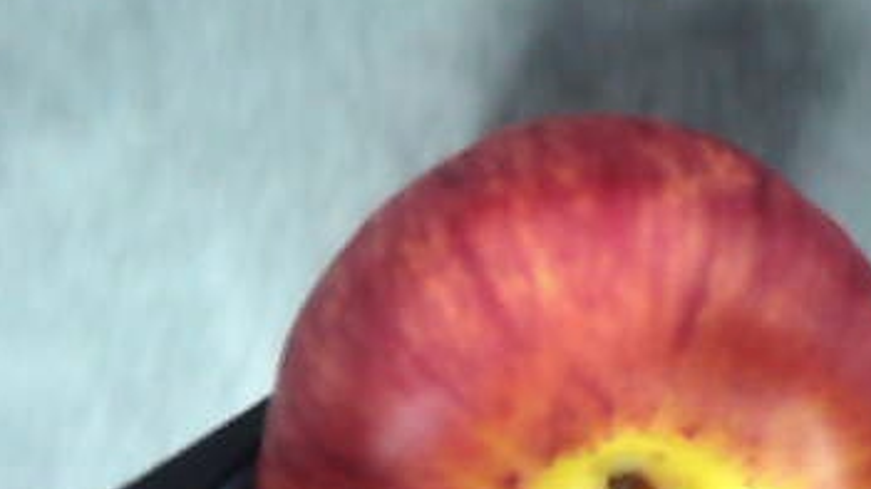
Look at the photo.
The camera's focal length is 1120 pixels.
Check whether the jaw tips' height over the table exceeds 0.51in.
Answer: yes
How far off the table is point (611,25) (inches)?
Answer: Its height is 0.0in.
